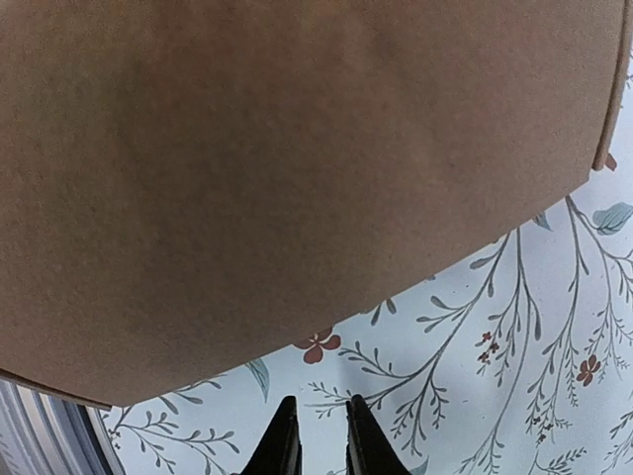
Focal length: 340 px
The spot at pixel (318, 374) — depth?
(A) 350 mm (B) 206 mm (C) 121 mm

C

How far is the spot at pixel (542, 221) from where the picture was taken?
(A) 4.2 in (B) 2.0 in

A

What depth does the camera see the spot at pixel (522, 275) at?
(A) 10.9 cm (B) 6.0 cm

A

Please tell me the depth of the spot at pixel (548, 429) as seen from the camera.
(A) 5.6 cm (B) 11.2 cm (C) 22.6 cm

B

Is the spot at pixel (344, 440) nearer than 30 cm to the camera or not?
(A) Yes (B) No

A

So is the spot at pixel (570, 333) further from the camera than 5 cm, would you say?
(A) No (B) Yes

B

